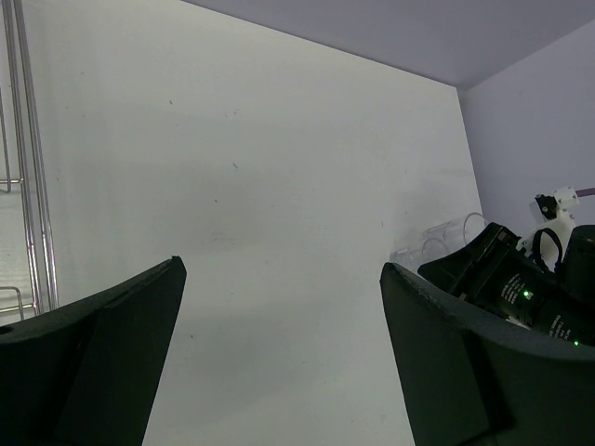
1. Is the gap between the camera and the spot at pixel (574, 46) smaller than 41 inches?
Yes.
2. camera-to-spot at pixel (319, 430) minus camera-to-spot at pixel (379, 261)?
Approx. -4.3 inches.
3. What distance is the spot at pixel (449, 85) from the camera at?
Approx. 30.3 inches.
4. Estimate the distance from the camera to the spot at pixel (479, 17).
Approx. 22.3 inches.
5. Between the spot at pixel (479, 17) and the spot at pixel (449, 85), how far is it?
Approx. 8.2 inches.
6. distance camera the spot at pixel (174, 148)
Approx. 16.6 inches.
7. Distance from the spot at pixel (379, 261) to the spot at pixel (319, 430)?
Approx. 9.8 inches.
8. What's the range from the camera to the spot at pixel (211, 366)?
Approx. 15.6 inches.
